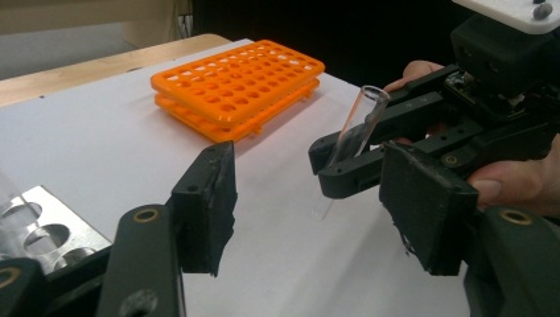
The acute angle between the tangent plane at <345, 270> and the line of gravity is 90 deg.
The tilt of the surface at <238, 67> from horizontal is 2 deg.
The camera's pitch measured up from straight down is 50 deg.
